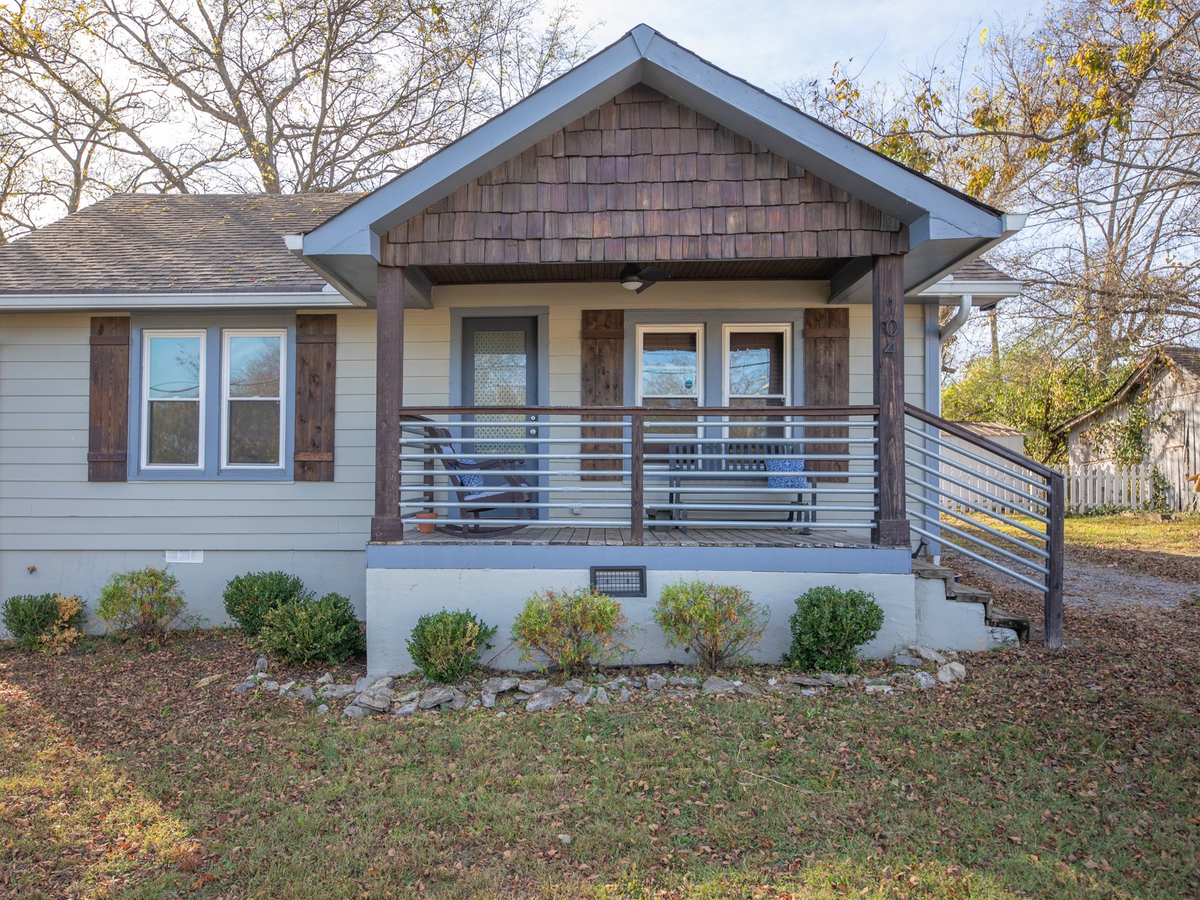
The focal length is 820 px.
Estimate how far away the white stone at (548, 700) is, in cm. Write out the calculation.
Edges: (526, 710), (566, 689)
Actual span ≈ 29.2 cm
Span in pixels = √((566 − 526)² + (710 − 689)²) = 45 px
Distance from the camera = focal length × actual span ÷ span in pixels = 820 × 29.2 ÷ 45 = 532.1 cm
